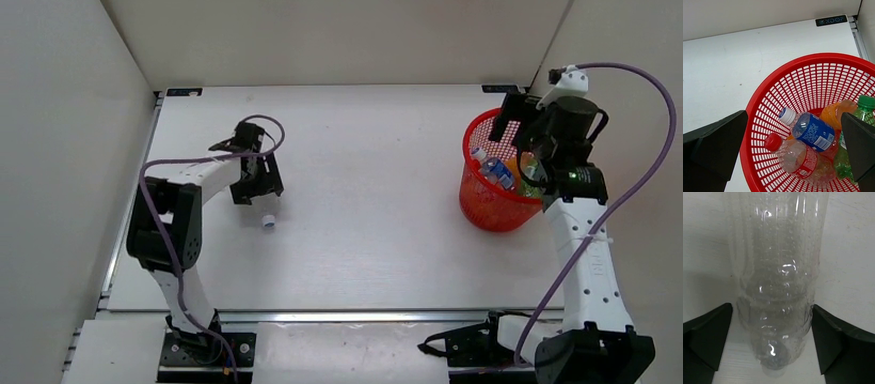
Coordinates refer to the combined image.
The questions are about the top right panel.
closer to gripper tips (the green bottle at (864, 110), the orange bottle at (838, 112)): green bottle
fingertips → the bin at (832, 57) (inches): 5.9
the blue-label bottle at (814, 132) left/right of gripper: right
the red-label bottle at (800, 158) depth (from camera) (inches): 10.3
